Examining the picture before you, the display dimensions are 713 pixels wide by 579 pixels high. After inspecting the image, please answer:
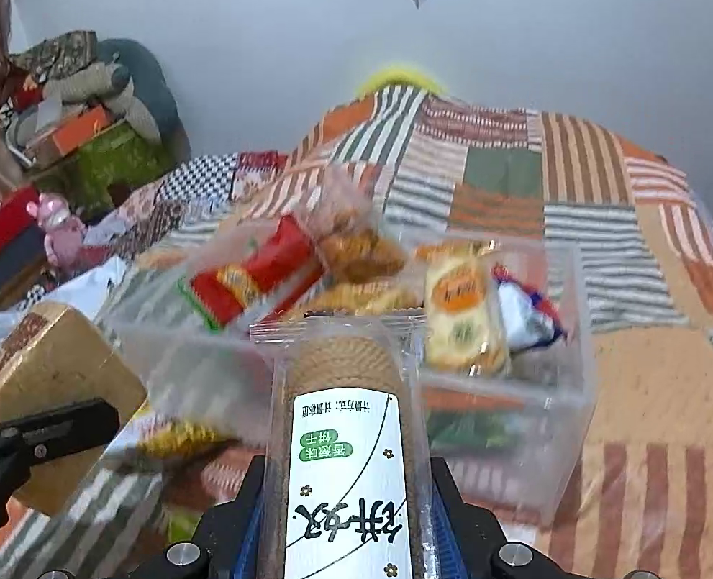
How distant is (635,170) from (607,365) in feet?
1.361

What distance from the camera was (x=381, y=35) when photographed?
132.4 cm

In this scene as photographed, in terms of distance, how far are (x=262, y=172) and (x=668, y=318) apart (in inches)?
35.95

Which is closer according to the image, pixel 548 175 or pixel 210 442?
pixel 210 442

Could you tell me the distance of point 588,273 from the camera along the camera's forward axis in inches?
15.48

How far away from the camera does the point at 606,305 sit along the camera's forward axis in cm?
33.0

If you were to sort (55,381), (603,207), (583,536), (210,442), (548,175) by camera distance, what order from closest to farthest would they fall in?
(55,381) → (583,536) → (210,442) → (603,207) → (548,175)

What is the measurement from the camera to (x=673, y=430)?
0.186m

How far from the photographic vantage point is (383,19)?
4.215ft

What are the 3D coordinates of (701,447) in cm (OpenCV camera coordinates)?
(18.3, 7.3, 17.1)

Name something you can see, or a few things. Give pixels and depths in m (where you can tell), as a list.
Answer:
- clear plastic bin [567,405]
- yellow-and-white packet [462,311]: 0.218 m
- red packet [257,279]: 0.254 m

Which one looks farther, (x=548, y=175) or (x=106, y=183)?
(x=106, y=183)

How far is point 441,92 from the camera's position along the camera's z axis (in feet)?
4.609

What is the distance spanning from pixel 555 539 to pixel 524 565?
0.134m

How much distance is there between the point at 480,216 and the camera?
52.6 cm

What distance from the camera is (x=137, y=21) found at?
1.414 m

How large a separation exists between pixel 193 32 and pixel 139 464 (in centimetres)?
170.0

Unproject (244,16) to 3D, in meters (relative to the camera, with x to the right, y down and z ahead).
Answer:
(-0.385, -1.008, 1.362)
